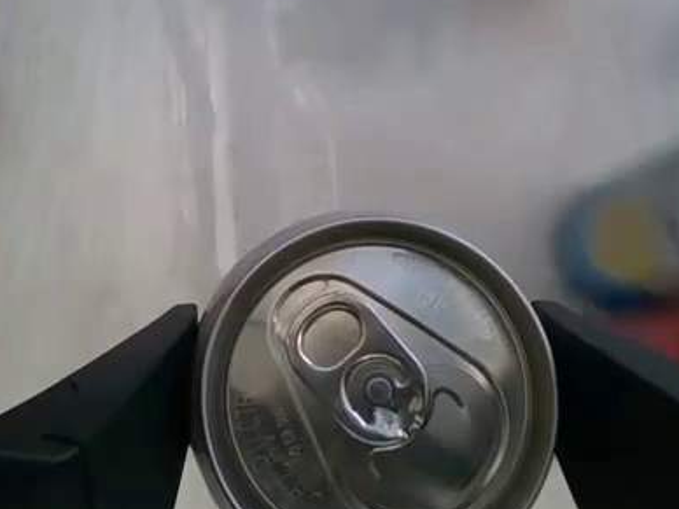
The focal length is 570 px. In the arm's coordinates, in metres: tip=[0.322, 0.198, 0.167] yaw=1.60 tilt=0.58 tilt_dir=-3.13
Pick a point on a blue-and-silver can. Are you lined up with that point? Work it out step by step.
Blue-and-silver can: pixel (377, 380)
Where the gripper would land: (364, 329)
Gap right in the image ~ -0.001 m
Gap up in the image ~ -0.009 m
Image right, in the arm's axes = (cos(yaw), sin(yaw)) = (cos(1.60), sin(1.60)) = (-0.029, 1.000)
Image up, in the arm's axes = (-sin(yaw), cos(yaw)) = (-1.000, -0.029)
Move = gap right * image right + gap up * image up = -0.001 * (-0.029, 1.000) + (-0.009) * (-1.000, -0.029) = (0.009, -0.001) m
Goal = tip + move = (0.322, 0.198) + (0.009, -0.001) = (0.331, 0.197) m
Distance to move = sqrt(0.009**2 + (-0.001)**2) = 0.009 m
Lined up (within 0.02 m)? 0.009 < 0.02, so yes
